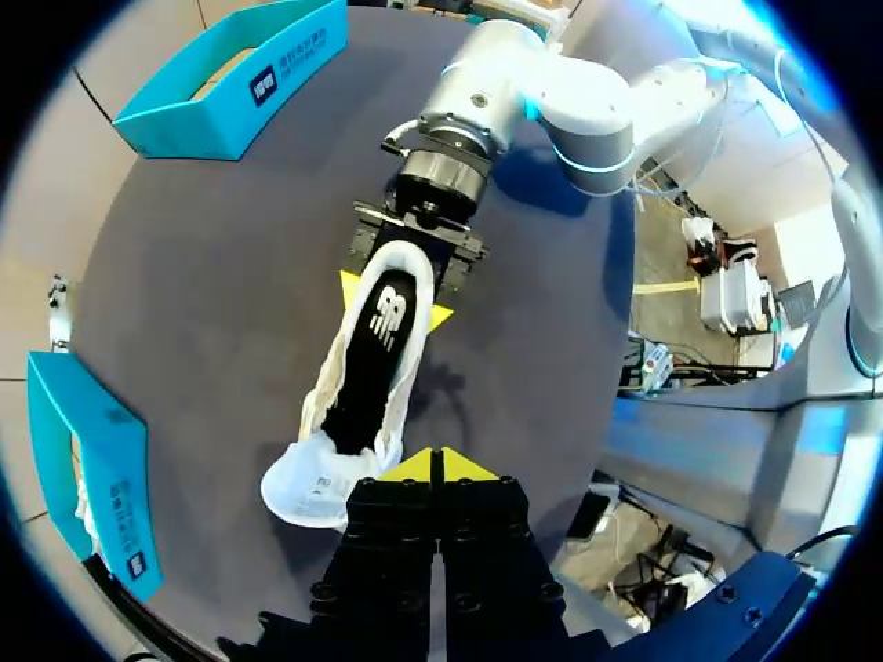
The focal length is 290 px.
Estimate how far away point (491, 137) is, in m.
0.217
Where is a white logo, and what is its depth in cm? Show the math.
Location: (391, 306)
Endpoints: (379, 338), (397, 292)
Size in the image = √((397 − 379)² + (338 − 292)²) = 49 px
Real size ≈ 4.9 cm
Distance from the camera = focal length × real size ÷ size in the image = 290 × 4.9 ÷ 49 = 29.0 cm
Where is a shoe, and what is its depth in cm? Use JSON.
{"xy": [360, 355], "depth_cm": 27.8}
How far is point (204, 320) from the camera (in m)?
0.277
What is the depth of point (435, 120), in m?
0.215
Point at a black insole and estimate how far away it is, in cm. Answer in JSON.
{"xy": [381, 331], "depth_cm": 28.3}
